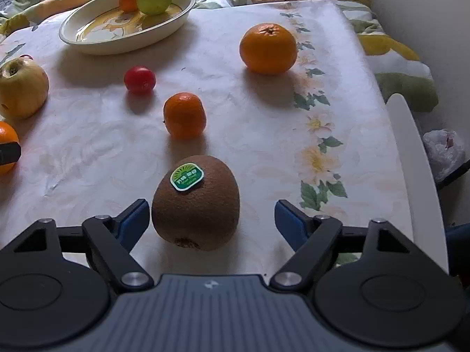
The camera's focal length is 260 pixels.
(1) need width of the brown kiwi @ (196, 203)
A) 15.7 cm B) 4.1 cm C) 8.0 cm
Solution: B
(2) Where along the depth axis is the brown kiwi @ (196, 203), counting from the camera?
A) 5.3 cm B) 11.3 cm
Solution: B
